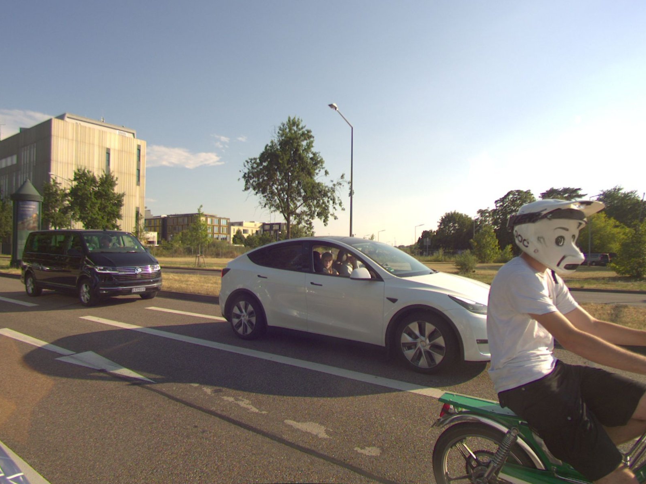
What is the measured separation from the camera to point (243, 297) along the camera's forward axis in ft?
20.5

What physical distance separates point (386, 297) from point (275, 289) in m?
1.79

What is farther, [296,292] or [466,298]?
[296,292]

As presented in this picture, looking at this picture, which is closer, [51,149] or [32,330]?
[32,330]

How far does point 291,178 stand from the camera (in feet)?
87.5

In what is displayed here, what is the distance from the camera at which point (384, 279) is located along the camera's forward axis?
16.4 ft

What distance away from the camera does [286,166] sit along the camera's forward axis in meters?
26.5

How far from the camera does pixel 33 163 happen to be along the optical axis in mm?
72111

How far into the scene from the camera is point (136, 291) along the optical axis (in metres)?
10.00

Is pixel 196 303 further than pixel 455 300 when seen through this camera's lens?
Yes

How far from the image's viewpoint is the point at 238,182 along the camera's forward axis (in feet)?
92.3

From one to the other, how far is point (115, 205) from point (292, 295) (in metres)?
48.1

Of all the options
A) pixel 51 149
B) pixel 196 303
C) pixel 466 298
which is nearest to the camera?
pixel 466 298

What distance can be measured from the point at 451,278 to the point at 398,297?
0.89 meters

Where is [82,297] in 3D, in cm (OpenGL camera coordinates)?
(-603, -135, -981)

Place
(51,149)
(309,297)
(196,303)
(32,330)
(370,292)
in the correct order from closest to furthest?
(370,292), (309,297), (32,330), (196,303), (51,149)

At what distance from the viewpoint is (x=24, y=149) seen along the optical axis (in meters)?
74.8

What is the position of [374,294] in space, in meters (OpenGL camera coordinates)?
(0.64, -0.64, -5.03)

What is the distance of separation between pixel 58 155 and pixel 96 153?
6932 mm

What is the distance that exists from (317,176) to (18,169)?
74630 millimetres

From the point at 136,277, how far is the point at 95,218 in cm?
3980

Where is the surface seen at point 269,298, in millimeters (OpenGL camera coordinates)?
(-803, -817, -5975)

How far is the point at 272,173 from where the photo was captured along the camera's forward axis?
89.2 feet
